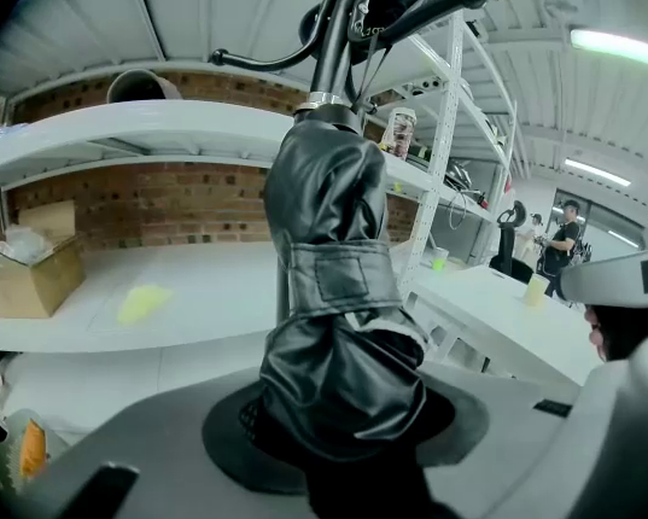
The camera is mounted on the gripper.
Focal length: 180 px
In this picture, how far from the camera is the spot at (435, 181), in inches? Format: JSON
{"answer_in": 21.3}
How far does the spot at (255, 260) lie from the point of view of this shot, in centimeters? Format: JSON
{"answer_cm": 75.7}
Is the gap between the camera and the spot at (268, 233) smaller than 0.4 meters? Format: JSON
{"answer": false}
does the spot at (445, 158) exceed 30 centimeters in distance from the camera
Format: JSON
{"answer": true}
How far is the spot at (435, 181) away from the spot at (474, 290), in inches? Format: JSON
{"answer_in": 15.5}
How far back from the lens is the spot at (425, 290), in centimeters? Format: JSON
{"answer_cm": 33.5}
